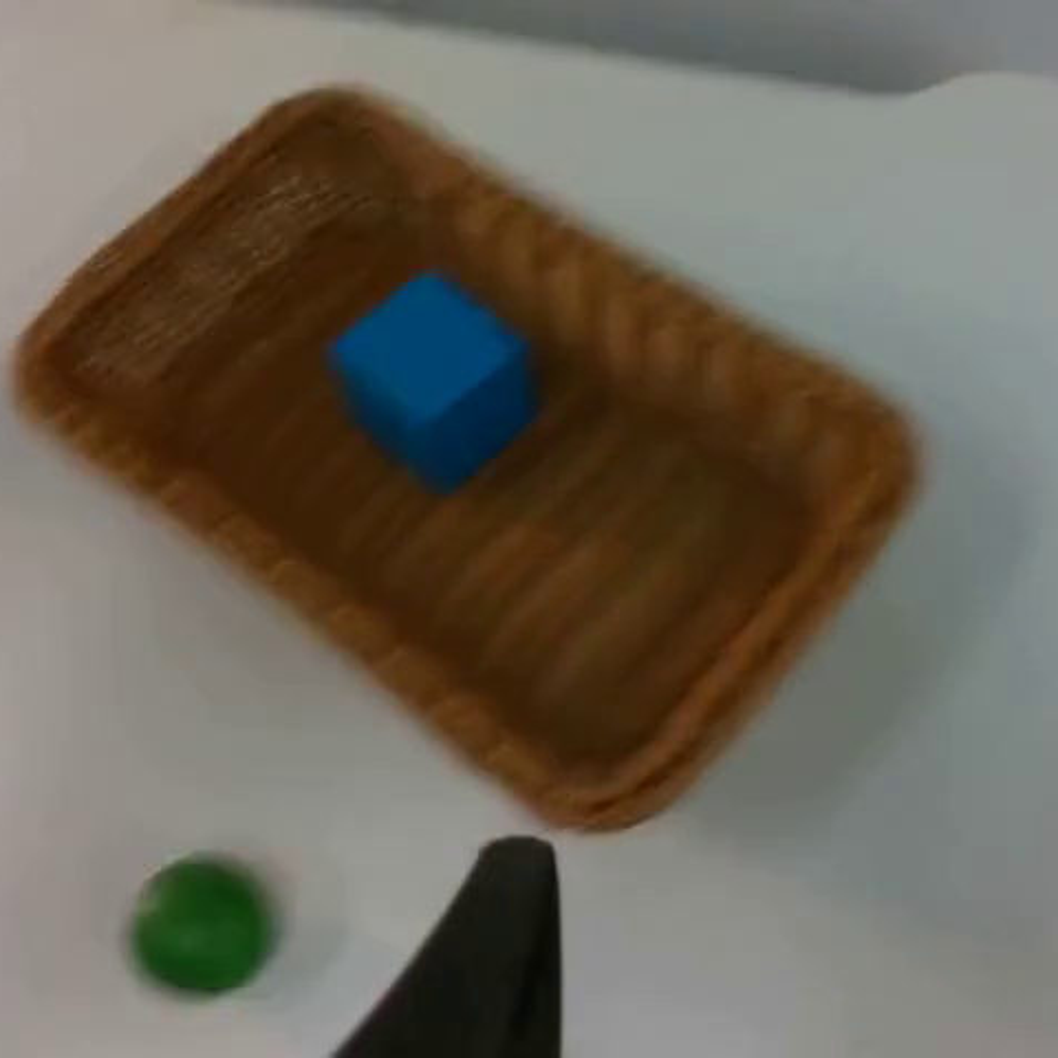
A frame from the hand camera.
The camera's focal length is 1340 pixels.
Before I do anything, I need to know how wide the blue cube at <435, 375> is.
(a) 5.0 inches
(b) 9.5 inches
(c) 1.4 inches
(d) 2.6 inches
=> d
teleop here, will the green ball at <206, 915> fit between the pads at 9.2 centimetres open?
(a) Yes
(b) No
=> a
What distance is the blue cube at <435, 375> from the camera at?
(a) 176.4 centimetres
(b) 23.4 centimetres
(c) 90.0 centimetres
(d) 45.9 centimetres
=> d
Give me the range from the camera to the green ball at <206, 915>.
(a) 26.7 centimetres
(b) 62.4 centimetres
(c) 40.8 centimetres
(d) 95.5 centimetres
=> c
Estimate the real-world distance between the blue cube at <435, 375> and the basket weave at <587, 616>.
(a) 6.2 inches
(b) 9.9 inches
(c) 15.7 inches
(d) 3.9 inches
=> d
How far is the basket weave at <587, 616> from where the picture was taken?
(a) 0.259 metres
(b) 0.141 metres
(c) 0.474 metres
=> c
